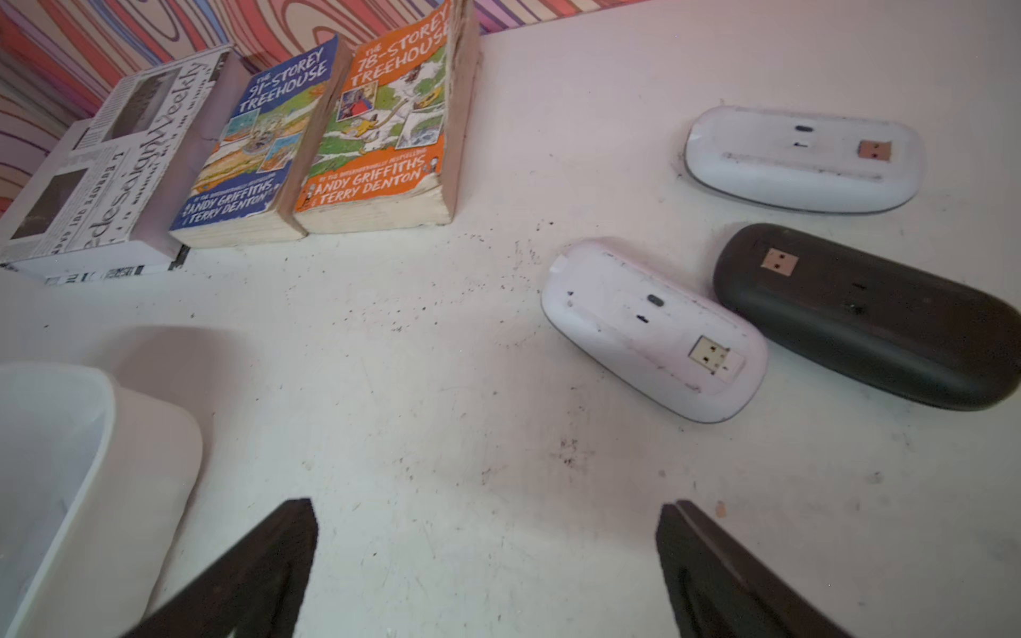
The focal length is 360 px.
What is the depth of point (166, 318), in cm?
30.9
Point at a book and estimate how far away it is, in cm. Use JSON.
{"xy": [239, 207], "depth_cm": 29.2}
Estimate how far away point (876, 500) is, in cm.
15.1
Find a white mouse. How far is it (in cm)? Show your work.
Location: (668, 340)
Edges: (624, 380), (678, 285)
Size in the image = √((678 - 624)² + (380 - 285)²) = 109 px
Actual size ≈ 5.3 cm
Depth = focal length · actual size / size in the image = 360 · 5.3 / 109 = 17.5 cm
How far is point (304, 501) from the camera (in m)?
0.10
